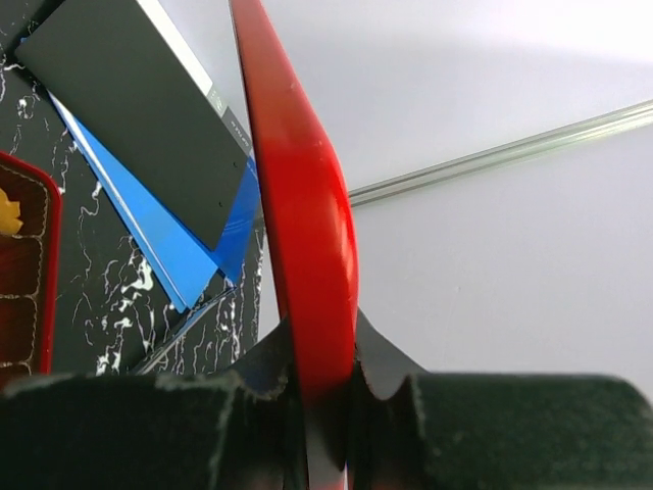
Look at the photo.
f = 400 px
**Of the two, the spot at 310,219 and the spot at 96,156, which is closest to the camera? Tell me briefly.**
Looks like the spot at 310,219.

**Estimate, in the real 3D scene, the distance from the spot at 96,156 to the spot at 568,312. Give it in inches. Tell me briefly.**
Roughly 24.8 inches in a straight line.

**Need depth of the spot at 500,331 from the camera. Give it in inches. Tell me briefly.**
About 22.7 inches.

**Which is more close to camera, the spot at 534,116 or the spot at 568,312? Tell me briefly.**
The spot at 568,312, it seems.

